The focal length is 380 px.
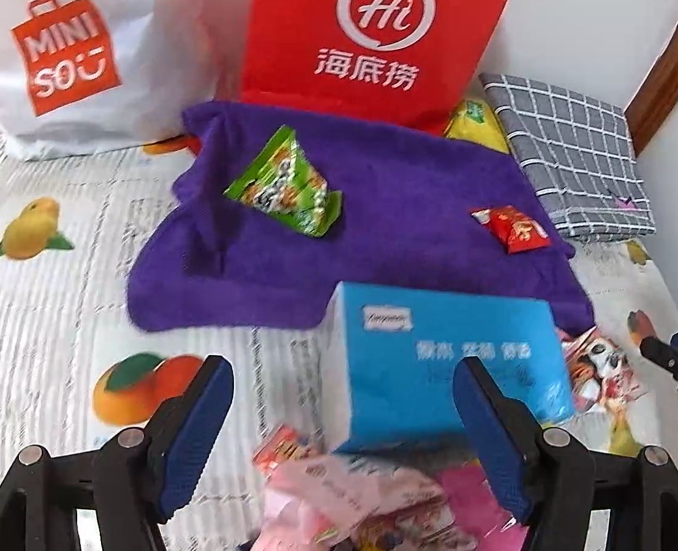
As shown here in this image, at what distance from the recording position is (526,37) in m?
0.40

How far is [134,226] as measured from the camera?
0.26 meters

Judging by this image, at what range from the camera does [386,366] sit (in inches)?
7.19

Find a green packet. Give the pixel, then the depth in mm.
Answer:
[285,184], 263 mm

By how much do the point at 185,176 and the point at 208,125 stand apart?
73mm

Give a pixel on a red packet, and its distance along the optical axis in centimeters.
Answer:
[512, 226], 32.4 centimeters

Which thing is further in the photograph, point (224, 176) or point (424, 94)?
point (424, 94)

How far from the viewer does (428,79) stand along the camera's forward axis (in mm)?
324

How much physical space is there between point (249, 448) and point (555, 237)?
0.33 m

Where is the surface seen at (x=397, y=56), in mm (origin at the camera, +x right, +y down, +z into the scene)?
(53, -201, 301)

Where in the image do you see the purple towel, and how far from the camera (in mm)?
(399,231), 320 mm

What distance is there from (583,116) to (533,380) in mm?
473

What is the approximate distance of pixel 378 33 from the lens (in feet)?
0.92

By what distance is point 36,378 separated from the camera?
0.17 metres

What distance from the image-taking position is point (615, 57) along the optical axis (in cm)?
41.9

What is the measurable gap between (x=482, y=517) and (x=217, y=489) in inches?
5.50

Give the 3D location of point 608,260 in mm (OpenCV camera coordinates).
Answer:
(351, -17, 401)

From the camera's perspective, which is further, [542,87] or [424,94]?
[542,87]

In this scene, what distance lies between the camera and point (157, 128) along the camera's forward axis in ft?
0.98

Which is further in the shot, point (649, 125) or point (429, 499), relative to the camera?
point (649, 125)
